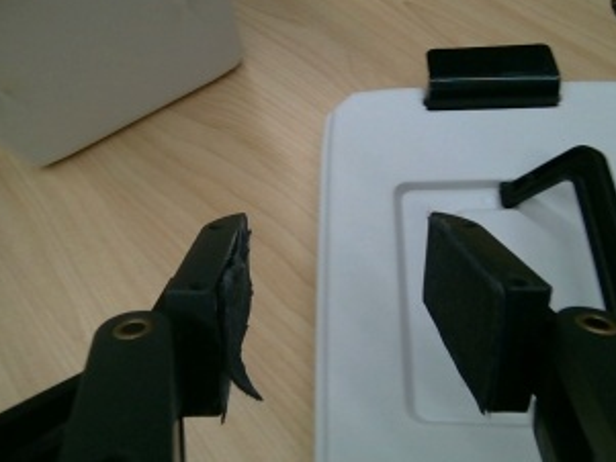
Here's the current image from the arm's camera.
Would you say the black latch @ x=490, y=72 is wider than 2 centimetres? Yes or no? Yes.
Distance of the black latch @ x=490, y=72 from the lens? About 23.2 centimetres.
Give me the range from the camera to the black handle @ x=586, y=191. About 15.1 centimetres.
